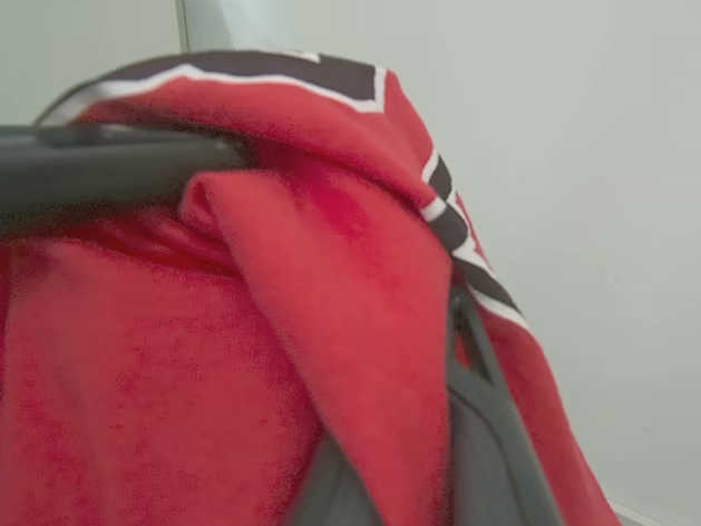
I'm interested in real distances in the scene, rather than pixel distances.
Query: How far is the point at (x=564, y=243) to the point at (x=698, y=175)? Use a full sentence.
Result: The segment joining the point at (x=564, y=243) and the point at (x=698, y=175) has a length of 149 millimetres.
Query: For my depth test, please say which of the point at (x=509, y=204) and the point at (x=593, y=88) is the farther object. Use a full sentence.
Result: Comparing the point at (x=509, y=204) with the point at (x=593, y=88), the object at greater depth is the point at (x=509, y=204).
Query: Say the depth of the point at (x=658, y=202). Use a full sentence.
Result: The estimated depth of the point at (x=658, y=202) from the camera is 486 millimetres.
